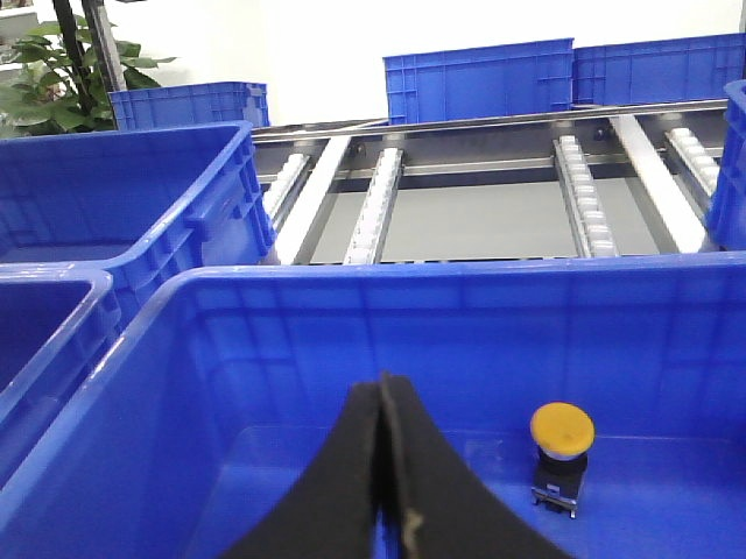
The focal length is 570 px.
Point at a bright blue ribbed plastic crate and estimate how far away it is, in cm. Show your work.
Location: (180, 105)
Endpoints: (114, 107), (266, 103)
Size in the image = sqrt((266 - 114)^2 + (107 - 103)^2) = 152 px
Physical size ≈ 48.3 cm
Distance = focal length * physical size / size in the image = 570 * 48.3 / 152 = 181.1 cm
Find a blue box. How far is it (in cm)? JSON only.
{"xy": [146, 206], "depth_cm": 78.6}
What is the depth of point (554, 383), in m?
0.43
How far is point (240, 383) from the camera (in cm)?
47.5
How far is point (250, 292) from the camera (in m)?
0.42
